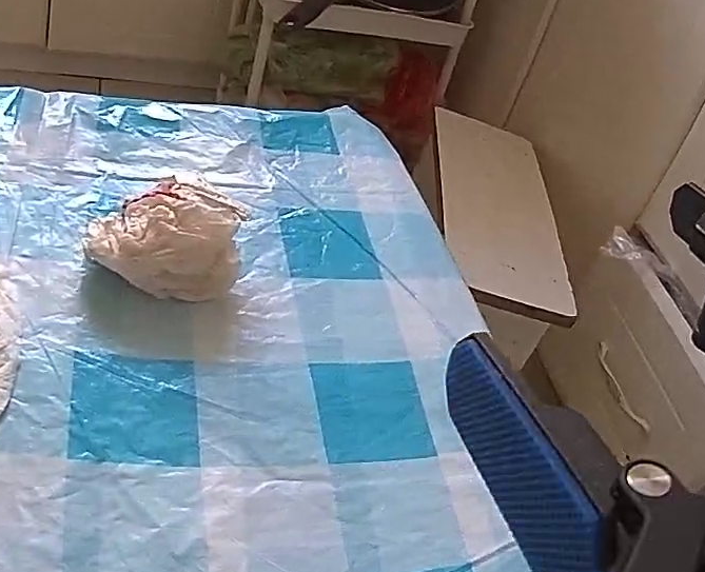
Prompt: Judging from the image, how far is point (672, 365) from point (215, 484)? Answer in centimeters.
Response: About 60.9cm.

Prompt: Based on this photo, what's the distance between point (505, 81) and point (262, 166)? Answer in centimeters.
Response: About 74.7cm.

Prompt: how far is point (151, 174) from point (57, 83) in real life
Answer in centimeters.
Response: About 91.7cm.

Prompt: Compute the depth of point (672, 365) in camera coordinates. Answer in centimeters.
Response: About 69.0cm.

